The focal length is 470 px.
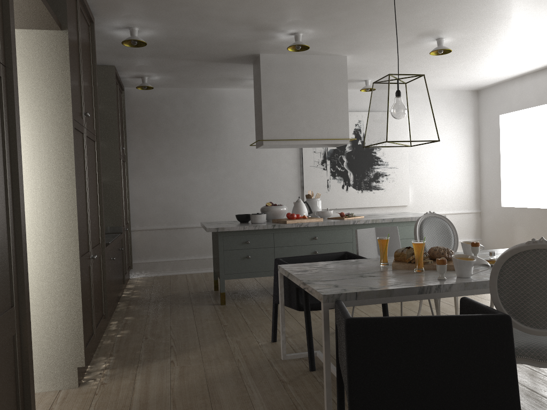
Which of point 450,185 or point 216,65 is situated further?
point 450,185

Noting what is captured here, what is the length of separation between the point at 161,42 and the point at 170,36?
202mm

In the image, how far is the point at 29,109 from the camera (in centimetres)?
250

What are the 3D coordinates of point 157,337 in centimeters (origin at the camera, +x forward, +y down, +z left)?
(344, 96, 84)

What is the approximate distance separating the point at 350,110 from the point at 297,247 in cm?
280

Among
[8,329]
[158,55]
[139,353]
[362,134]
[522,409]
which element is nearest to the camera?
[8,329]

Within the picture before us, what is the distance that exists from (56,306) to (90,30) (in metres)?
2.03

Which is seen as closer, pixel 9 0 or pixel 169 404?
pixel 9 0

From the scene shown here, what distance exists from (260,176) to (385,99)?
386 centimetres

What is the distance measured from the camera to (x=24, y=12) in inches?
88.8

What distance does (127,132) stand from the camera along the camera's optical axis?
5.90 metres

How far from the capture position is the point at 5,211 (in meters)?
1.54

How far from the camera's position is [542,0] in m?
3.51

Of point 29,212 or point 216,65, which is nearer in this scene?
point 29,212

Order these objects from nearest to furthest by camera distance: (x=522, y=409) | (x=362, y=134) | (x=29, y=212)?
(x=522, y=409) → (x=29, y=212) → (x=362, y=134)

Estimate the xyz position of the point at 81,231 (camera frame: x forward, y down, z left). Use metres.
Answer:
(2.84, 0.16, 1.15)

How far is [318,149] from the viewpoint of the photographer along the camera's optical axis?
6.39 meters

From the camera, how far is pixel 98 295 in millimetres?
3355

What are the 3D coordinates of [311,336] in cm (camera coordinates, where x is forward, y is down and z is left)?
(272, 75, -22)

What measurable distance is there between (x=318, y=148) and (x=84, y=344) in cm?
441

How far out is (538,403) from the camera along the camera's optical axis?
2.21 meters

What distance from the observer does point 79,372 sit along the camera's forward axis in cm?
263

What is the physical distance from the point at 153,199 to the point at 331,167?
2389mm
